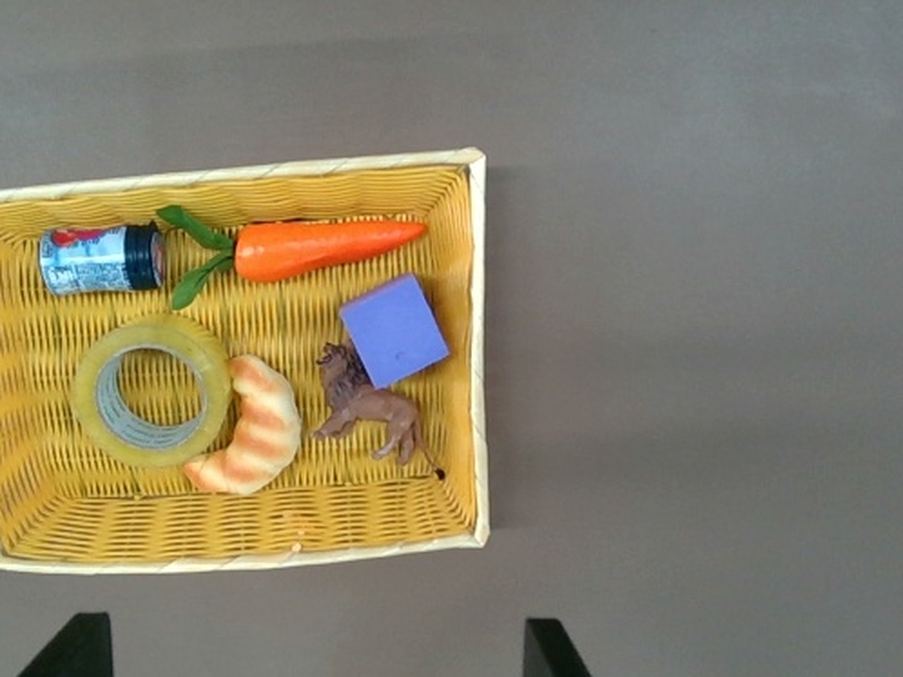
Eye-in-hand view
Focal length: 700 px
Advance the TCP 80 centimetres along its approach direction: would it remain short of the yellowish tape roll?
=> no
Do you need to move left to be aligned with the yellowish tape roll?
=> yes
